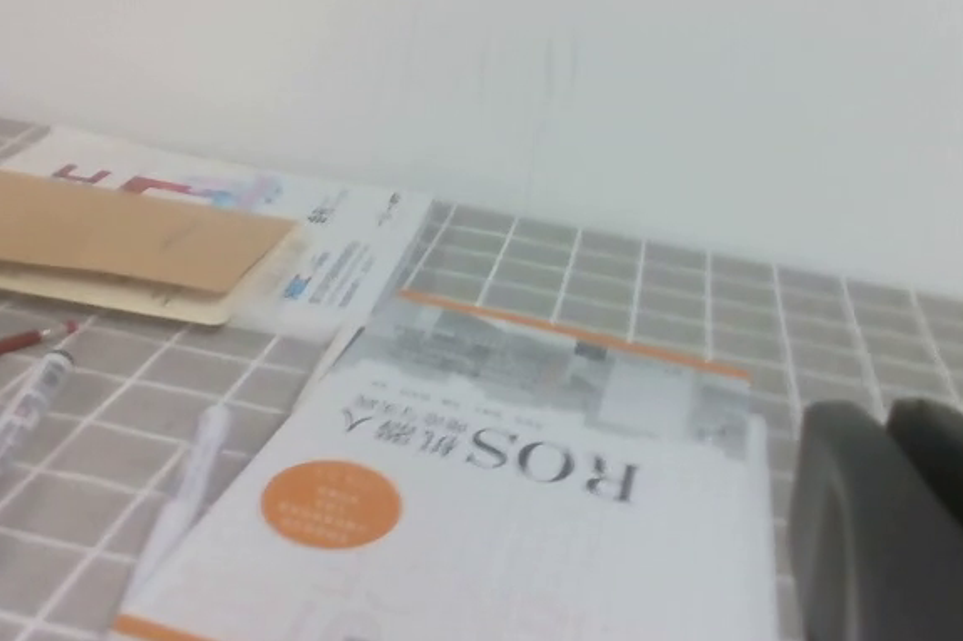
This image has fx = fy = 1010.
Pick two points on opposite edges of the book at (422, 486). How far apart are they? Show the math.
Real span ≈ 25.1 cm
Edge pixels: (180, 486), (769, 486)
Span in pixels = 769 - 180 = 589 px
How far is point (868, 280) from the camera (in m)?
0.74
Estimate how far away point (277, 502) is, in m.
0.37
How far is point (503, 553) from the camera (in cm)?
36.4
